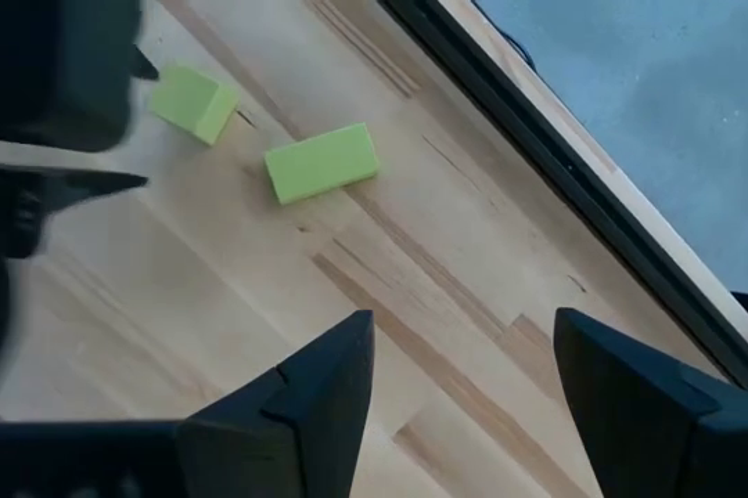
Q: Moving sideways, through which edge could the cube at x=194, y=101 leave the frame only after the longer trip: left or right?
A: right
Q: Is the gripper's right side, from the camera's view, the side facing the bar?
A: no
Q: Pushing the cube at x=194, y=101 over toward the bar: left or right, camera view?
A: right
